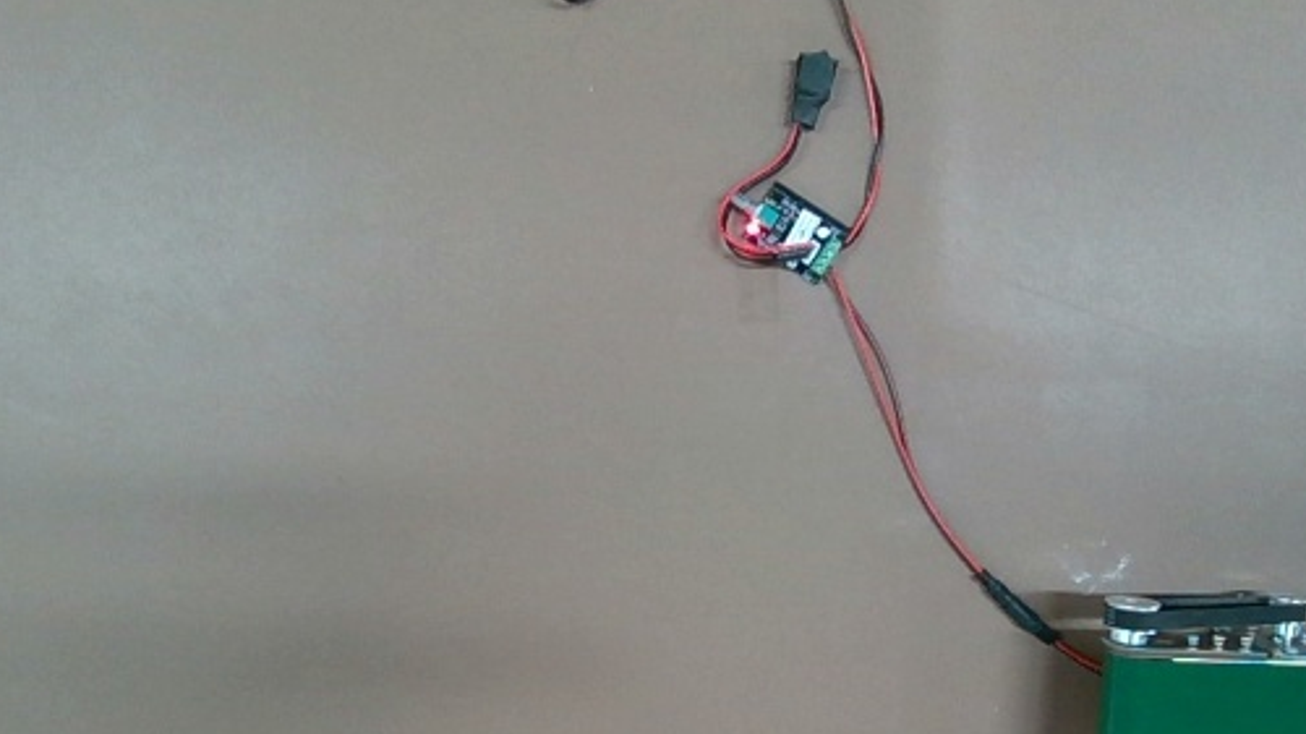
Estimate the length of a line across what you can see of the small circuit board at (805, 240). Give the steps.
Physical size: about 4.9 cm
Opposite edges: (757, 209), (834, 258)
Apparent size = sqrt((834 - 757)^2 + (258 - 209)^2) = 91 px
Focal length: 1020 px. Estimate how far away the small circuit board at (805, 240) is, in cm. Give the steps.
Distance = focal length * physical size / apparent size = 1020 * 4.9 / 91 = 54.9 cm
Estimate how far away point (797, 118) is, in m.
0.539
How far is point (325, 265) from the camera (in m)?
0.549
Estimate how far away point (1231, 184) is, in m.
0.556
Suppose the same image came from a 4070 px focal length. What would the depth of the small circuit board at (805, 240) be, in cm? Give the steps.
Distance = focal length * physical size / apparent size = 4070 * 4.9 / 91 = 219.2 cm
